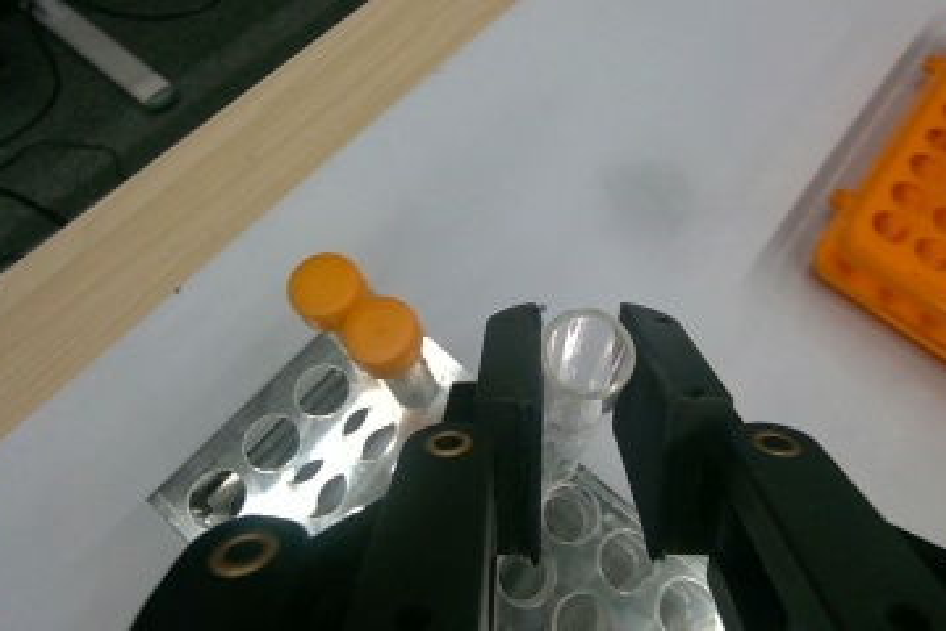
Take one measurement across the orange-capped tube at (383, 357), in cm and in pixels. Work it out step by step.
True span ~ 1.8 cm
Opposite edges: (362, 368), (421, 339)
Span in pixels = sqrt((421 - 362)**2 + (368 - 339)**2) = 66 px
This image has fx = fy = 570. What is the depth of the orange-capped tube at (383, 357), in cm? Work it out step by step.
Depth = focal length * true span / span in pixels = 570 * 1.8 / 66 = 15.5 cm
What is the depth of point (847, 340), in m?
0.298
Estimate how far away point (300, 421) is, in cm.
19.8
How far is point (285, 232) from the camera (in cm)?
30.9
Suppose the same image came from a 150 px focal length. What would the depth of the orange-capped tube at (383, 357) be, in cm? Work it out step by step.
Depth = focal length * true span / span in pixels = 150 * 1.8 / 66 = 4.1 cm
